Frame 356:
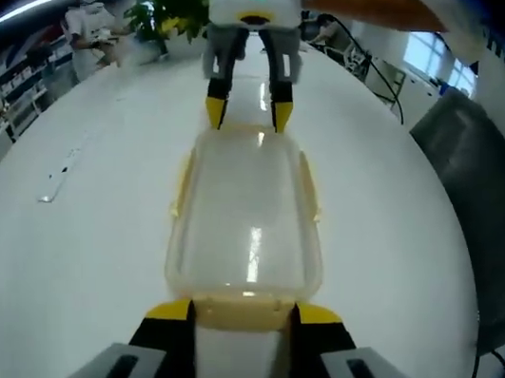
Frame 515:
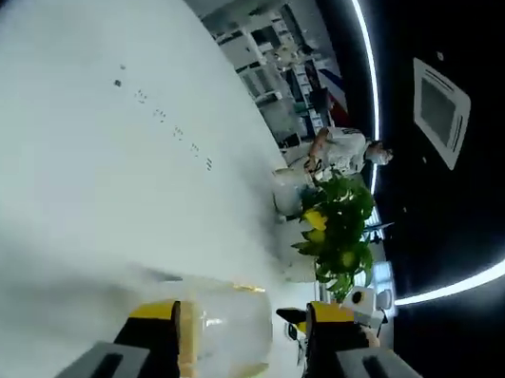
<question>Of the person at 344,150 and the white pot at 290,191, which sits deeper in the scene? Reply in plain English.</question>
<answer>It would be the person.</answer>
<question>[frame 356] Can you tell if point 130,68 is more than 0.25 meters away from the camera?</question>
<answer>Yes</answer>
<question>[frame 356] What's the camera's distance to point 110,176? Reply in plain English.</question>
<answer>About 0.187 meters from the camera.</answer>
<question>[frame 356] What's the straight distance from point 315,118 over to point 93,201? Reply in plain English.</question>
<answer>About 0.312 meters, straight-line.</answer>
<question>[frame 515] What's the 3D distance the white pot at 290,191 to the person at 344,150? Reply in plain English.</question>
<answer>I'd say 0.780 meters.</answer>
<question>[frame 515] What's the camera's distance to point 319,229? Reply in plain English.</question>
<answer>Point 319,229 sits about 0.456 meters away.</answer>
